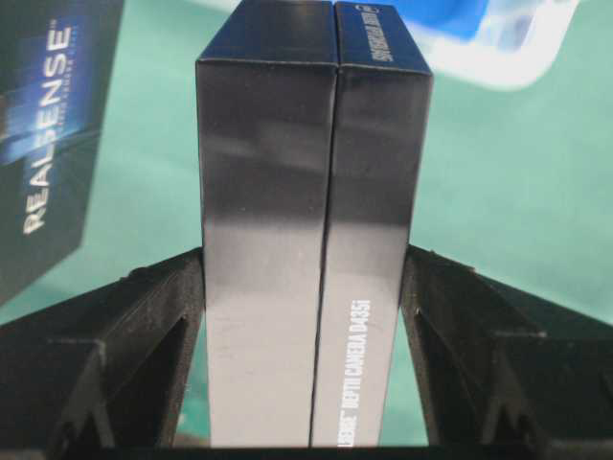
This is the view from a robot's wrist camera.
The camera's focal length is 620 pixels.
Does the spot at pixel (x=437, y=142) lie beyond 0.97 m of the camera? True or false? false
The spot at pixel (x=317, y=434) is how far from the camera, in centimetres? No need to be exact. Maybe 17 cm.
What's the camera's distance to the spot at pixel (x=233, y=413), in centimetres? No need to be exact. Roughly 16 cm.
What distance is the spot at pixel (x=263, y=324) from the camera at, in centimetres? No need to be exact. Somewhere near 15 cm.
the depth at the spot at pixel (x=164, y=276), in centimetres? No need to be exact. It's about 13 cm away.
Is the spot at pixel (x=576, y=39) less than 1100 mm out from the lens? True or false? true
